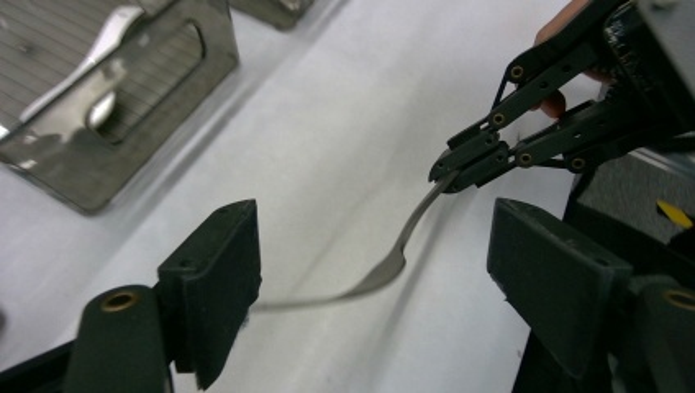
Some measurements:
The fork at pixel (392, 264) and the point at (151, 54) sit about 6.8 in from each other.
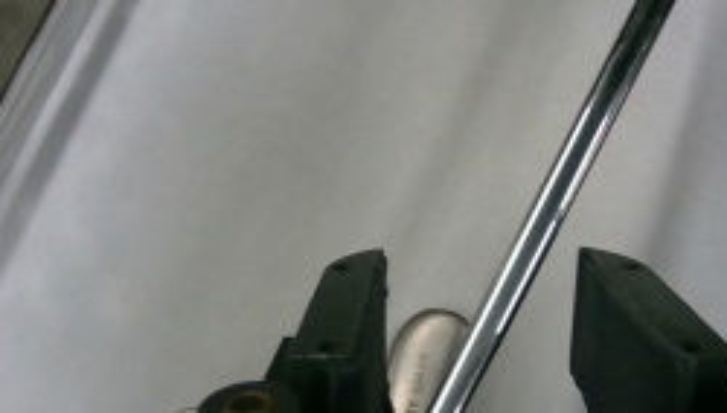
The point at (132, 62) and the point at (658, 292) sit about 6.4 in from each other.
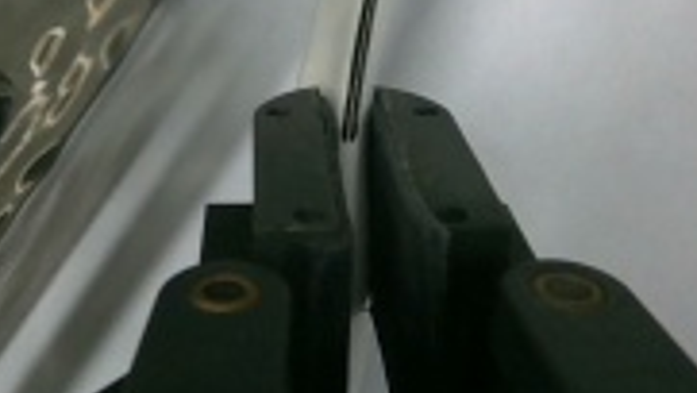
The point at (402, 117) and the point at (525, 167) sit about 1.6 in from each other.
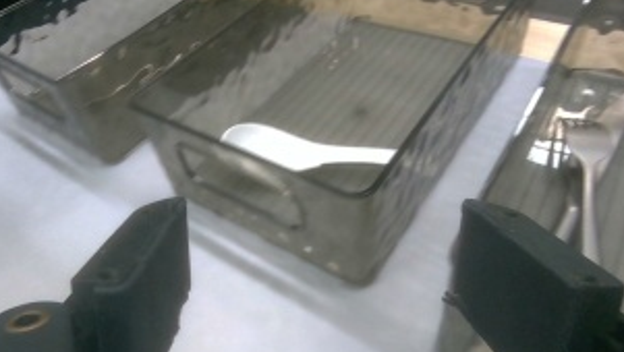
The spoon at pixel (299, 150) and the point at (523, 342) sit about 8.9 in from each other.
